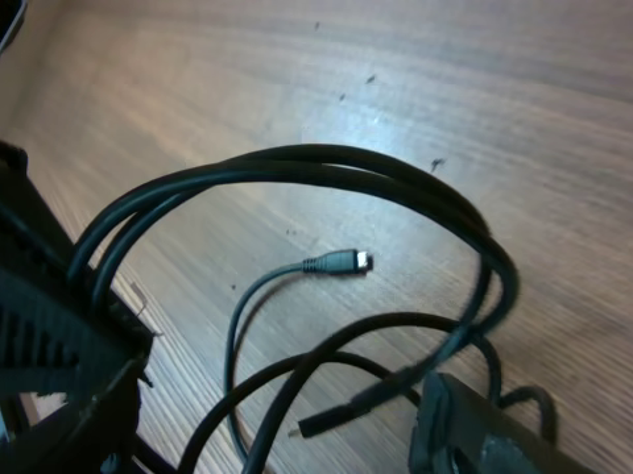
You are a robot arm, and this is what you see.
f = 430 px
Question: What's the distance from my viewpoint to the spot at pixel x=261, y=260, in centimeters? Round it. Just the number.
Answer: 32

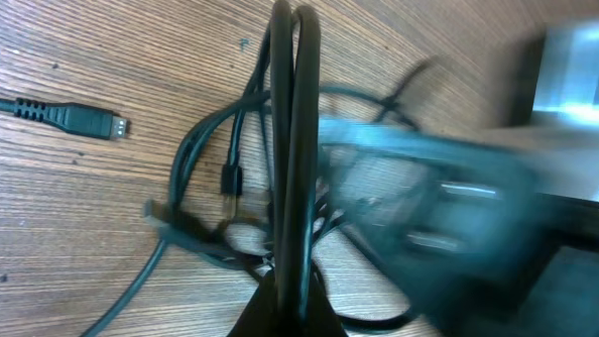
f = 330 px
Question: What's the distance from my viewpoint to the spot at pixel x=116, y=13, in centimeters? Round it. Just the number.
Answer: 16

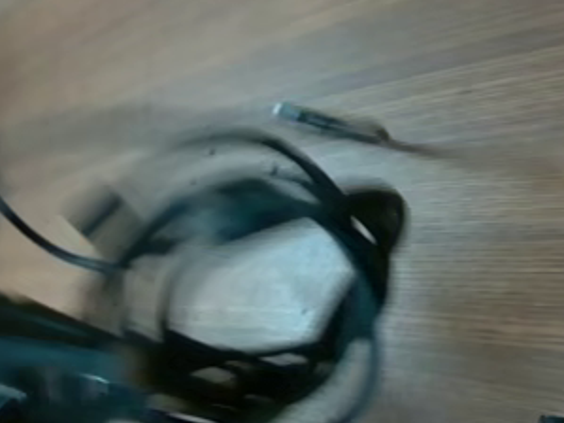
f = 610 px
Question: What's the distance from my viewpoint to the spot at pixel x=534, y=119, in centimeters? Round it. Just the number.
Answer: 31

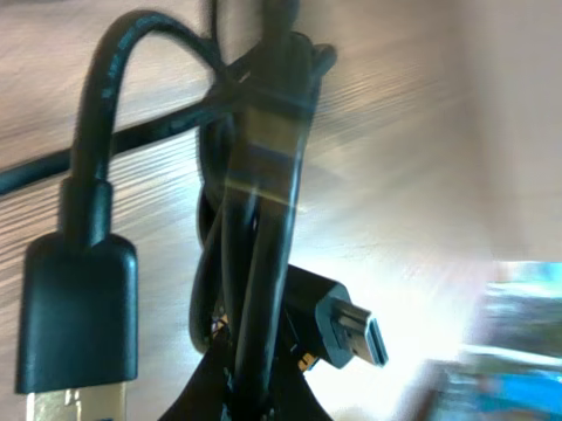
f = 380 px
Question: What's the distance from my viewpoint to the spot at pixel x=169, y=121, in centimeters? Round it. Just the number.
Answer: 22

